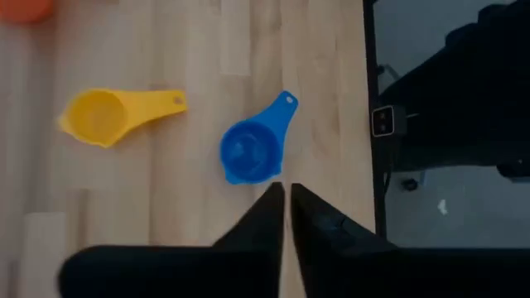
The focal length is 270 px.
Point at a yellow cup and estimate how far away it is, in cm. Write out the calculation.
Location: (112, 114)
Endpoints: (122, 90), (122, 137)
Size in pixels = 137 − 90 = 47 px
True size ≈ 5.6 cm
Distance from the camera = focal length × true size / size in pixels = 270 × 5.6 / 47 = 32.2 cm
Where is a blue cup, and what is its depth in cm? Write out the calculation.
Location: (250, 151)
Endpoints: (228, 129), (284, 143)
Size in pixels = √((284 − 228)² + (143 − 129)²) = 58 px
True size ≈ 7.3 cm
Distance from the camera = focal length × true size / size in pixels = 270 × 7.3 / 58 = 34.0 cm
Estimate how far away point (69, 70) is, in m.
0.333
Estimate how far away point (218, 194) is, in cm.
36.7
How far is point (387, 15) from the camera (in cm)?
148.6
